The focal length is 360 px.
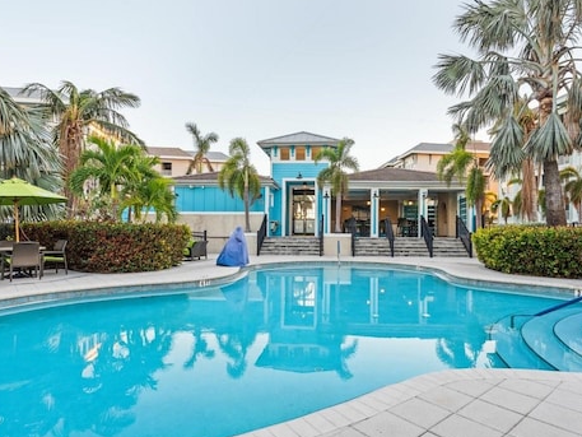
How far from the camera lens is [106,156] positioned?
1089 cm

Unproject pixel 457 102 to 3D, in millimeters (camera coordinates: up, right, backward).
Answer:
(3996, 5786, -12283)

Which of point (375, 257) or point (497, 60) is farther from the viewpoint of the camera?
point (375, 257)

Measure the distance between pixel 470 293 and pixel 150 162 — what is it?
993 centimetres

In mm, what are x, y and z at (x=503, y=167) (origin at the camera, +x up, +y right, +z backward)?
(1483, 6227, -10247)

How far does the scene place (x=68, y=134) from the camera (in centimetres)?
1377

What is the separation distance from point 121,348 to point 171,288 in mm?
4126

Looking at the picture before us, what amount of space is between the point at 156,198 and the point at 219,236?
7926 millimetres

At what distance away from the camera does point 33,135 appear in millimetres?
11401

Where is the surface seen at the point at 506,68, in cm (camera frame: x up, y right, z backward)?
(445, 640, -1048)

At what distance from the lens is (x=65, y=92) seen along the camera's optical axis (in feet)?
48.6

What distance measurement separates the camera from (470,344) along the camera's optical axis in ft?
16.7

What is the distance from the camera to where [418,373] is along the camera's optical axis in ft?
13.3

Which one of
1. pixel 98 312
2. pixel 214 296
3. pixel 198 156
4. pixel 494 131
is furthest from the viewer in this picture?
pixel 198 156

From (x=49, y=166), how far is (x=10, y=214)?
183cm

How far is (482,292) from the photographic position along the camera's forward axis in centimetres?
883

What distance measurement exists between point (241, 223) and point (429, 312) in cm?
1355

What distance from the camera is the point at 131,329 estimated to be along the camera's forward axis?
19.9ft

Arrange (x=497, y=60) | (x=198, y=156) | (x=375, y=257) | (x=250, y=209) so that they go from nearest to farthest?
(x=497, y=60)
(x=375, y=257)
(x=250, y=209)
(x=198, y=156)

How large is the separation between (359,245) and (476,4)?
10.7 metres

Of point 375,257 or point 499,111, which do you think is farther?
point 375,257

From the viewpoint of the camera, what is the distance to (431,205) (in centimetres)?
2333

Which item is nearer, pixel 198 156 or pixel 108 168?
pixel 108 168
